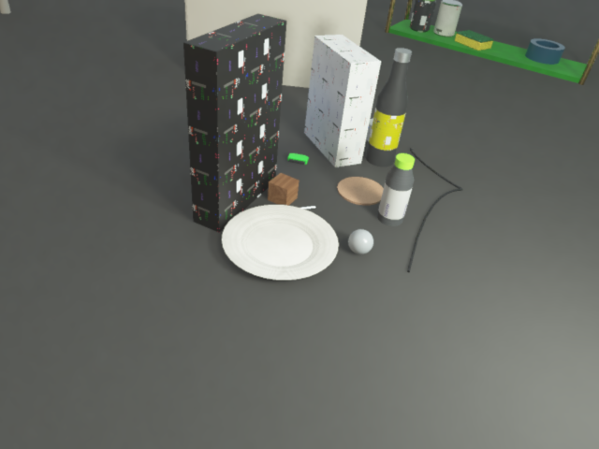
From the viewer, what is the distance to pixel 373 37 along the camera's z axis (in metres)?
1.717

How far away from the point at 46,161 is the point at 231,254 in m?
0.446

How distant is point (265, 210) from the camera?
836 mm

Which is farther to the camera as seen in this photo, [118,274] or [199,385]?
[118,274]

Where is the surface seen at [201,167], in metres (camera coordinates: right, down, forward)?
(-0.148, -0.086, 0.737)

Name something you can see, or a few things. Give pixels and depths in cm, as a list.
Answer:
- box [340,98]: 92.2 cm
- cube [283,190]: 85.1 cm
- bottle [389,113]: 94.1 cm

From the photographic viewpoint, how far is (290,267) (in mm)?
739

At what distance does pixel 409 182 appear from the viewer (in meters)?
0.804

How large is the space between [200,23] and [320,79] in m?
0.431

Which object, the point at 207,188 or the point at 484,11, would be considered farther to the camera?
the point at 484,11

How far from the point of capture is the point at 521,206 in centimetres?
94.3

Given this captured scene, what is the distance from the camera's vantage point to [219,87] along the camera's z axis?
0.649 m

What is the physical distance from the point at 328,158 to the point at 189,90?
15.97 inches

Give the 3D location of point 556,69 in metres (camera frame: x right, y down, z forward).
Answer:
(0.831, -0.501, 1.575)

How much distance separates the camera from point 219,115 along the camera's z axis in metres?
0.673

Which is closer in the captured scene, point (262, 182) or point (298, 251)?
point (298, 251)

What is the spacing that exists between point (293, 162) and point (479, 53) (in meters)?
1.016

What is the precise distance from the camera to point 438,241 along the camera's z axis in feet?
2.728
